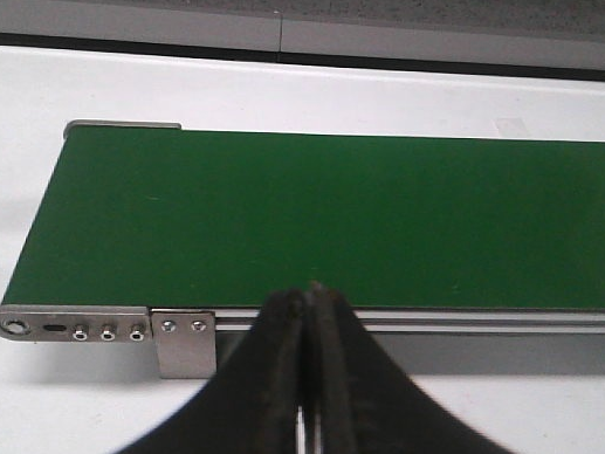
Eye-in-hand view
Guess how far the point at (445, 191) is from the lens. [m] Around 0.384 m.
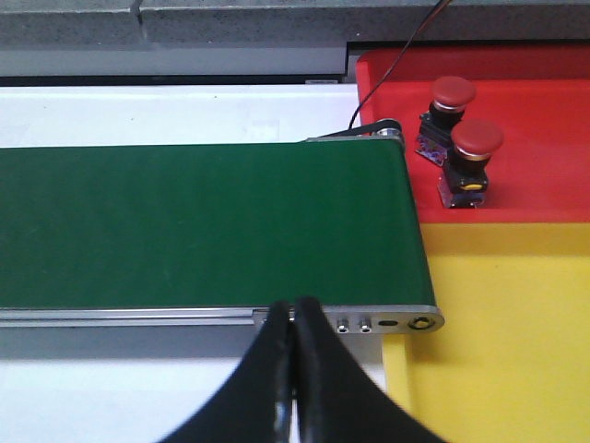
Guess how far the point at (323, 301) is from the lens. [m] Around 0.275 m.
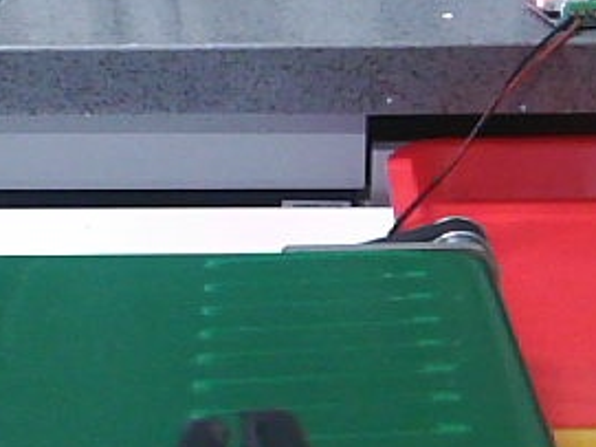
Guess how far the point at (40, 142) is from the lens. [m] Around 0.595 m.
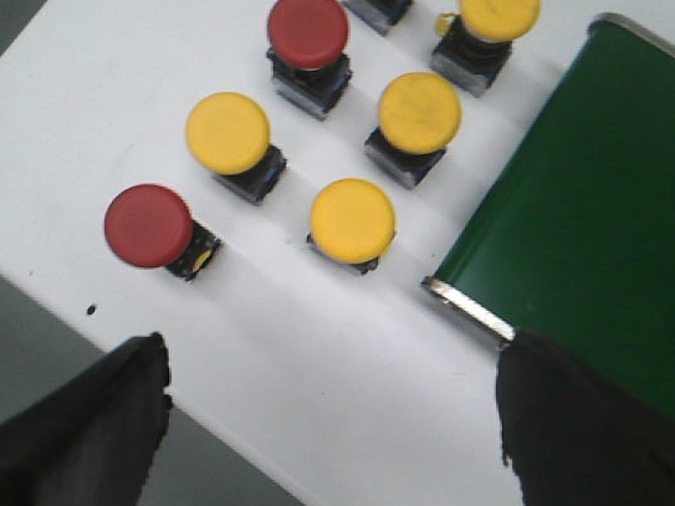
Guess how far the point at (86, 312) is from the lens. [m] Around 0.337 m.
